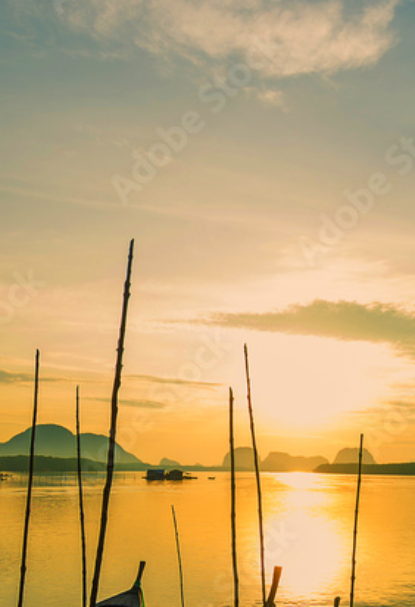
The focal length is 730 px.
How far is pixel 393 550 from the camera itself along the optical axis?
58.1m

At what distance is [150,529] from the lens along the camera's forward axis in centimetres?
7611

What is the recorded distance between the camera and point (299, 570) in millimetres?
49283

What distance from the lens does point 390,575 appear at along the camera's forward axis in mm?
45075

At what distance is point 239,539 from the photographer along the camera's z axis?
67060mm

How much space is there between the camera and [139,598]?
3135cm

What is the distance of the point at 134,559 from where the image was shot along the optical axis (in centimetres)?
5427

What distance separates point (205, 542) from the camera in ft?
207

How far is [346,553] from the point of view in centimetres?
5713
